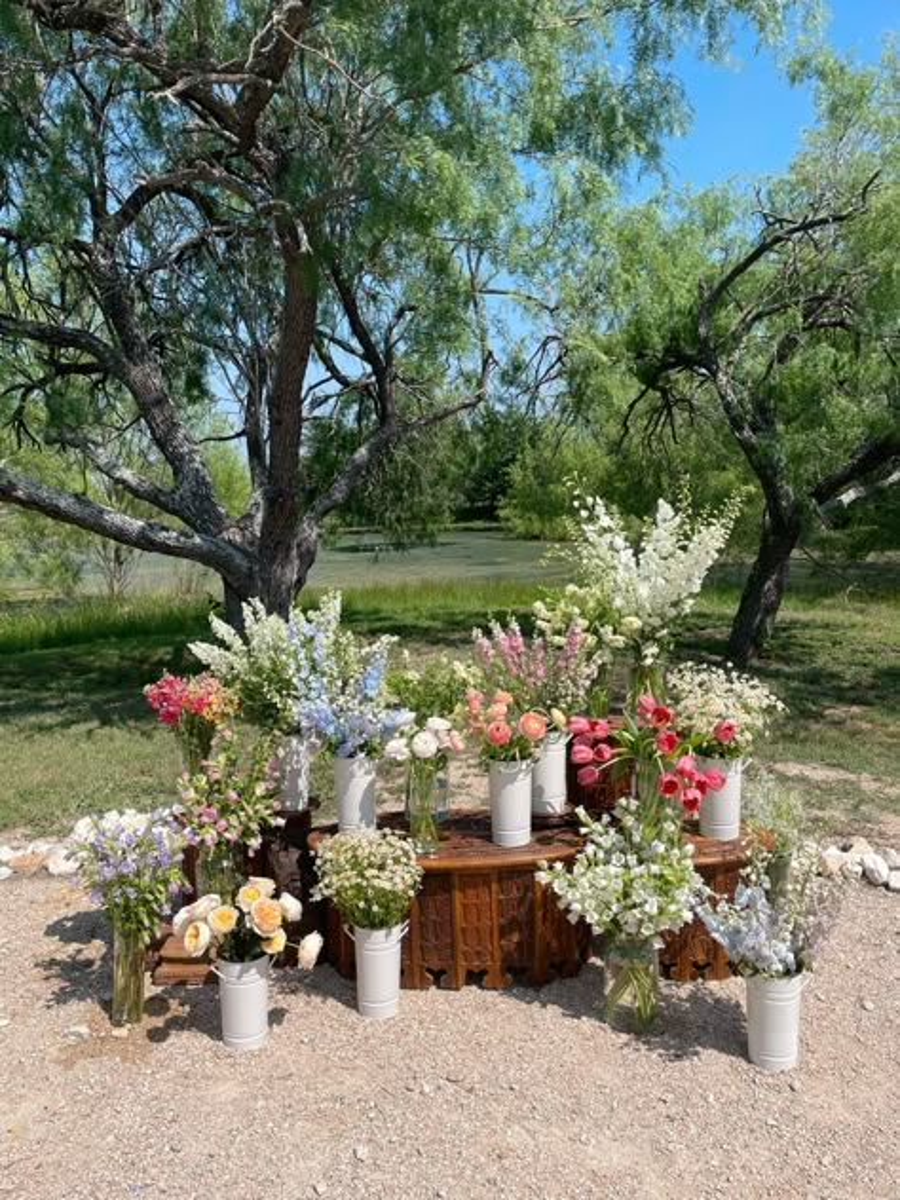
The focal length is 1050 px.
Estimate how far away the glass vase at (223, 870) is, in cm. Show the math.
Opposite edges: (223, 844), (223, 902)
Actual size ≈ 20.1 cm
Size in the image = 902 − 844 = 58 px
Distance = focal length × actual size / size in the image = 1050 × 20.1 / 58 = 363.9 cm
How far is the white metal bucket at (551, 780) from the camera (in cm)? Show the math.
Opposite edges: (550, 732), (549, 817)
Actual size ≈ 32.4 cm
Size in the image = √((550 − 549)² + (817 − 732)²) = 85 px
Distance = focal length × actual size / size in the image = 1050 × 32.4 / 85 = 400.2 cm
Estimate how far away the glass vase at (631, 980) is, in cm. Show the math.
Opposite edges: (635, 943), (635, 1029)
Actual size ≈ 27.1 cm
Size in the image = 1029 − 943 = 86 px
Distance = focal length × actual size / size in the image = 1050 × 27.1 / 86 = 330.9 cm
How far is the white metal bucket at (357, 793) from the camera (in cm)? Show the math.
Opposite edges: (355, 757), (357, 829)
Actual size ≈ 26.2 cm
Size in the image = √((357 − 355)² + (829 − 757)²) = 72 px
Distance = focal length × actual size / size in the image = 1050 × 26.2 / 72 = 382.1 cm
